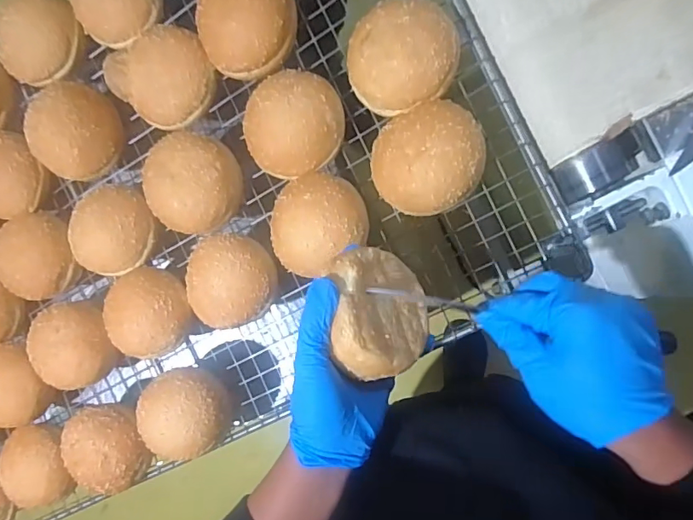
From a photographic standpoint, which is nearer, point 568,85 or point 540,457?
point 540,457

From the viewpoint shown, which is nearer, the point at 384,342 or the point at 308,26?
the point at 384,342

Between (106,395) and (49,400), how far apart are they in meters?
0.068

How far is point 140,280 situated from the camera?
50.0cm

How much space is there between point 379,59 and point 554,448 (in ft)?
1.114

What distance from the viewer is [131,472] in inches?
19.67

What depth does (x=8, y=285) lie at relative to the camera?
1.779 feet

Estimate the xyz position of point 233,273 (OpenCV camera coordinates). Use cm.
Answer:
(-10.7, 1.6, 47.1)

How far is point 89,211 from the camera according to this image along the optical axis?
1.684 ft

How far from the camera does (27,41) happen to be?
53.8 cm

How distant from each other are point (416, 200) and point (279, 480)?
252 millimetres

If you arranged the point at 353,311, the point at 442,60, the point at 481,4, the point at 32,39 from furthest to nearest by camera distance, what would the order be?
1. the point at 32,39
2. the point at 481,4
3. the point at 442,60
4. the point at 353,311

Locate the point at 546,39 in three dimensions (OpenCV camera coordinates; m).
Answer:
(0.170, -0.182, 0.454)

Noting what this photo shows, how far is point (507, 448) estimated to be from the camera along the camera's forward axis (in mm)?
369

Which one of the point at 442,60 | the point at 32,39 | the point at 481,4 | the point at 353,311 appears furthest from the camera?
the point at 32,39

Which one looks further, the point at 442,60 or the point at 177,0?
the point at 177,0

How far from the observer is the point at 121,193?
52.6 cm

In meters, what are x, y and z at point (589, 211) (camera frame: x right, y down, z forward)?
(0.208, -0.038, 0.437)

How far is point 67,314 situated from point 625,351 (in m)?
0.522

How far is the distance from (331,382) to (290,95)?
0.866ft

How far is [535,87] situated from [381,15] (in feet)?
0.481

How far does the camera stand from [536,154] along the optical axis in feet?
1.502

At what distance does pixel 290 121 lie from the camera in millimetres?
460
